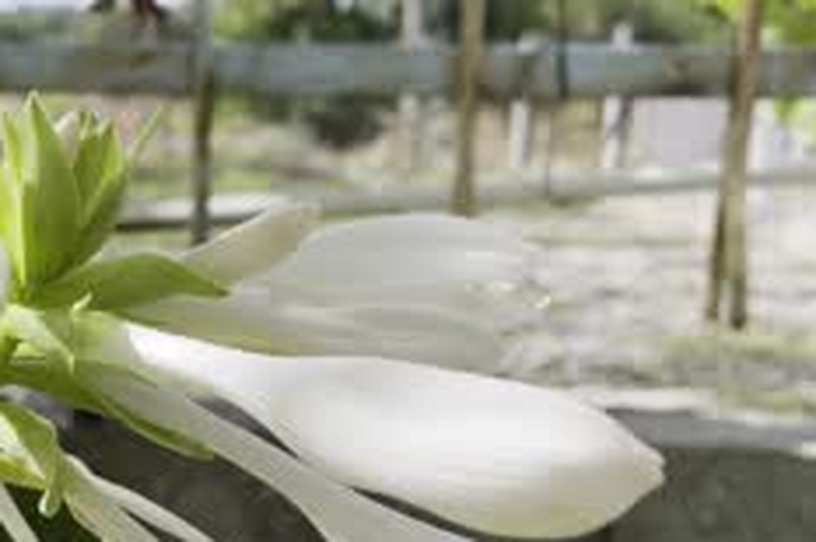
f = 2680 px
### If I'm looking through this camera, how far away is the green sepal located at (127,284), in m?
0.402 m

